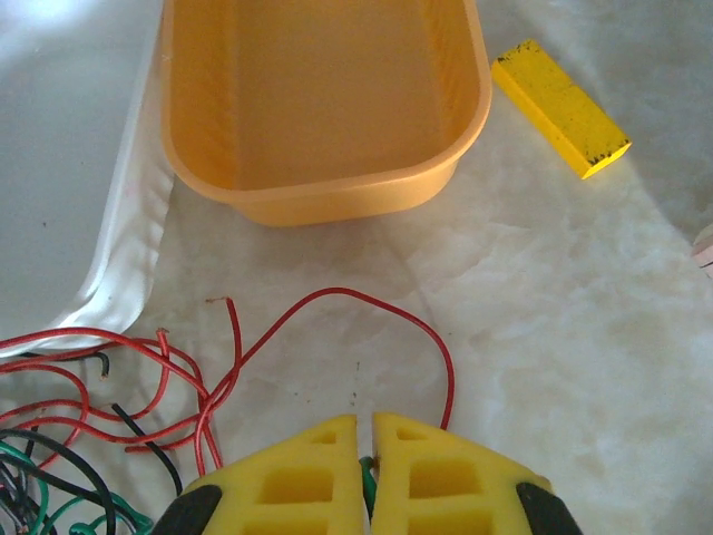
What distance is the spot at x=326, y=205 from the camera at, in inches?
8.7 in
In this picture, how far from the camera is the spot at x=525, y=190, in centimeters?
25.6 cm
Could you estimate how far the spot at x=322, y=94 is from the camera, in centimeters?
28.7 cm
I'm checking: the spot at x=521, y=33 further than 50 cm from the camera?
no
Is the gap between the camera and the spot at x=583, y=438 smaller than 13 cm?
no
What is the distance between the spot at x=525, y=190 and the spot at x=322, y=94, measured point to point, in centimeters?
14.3 cm
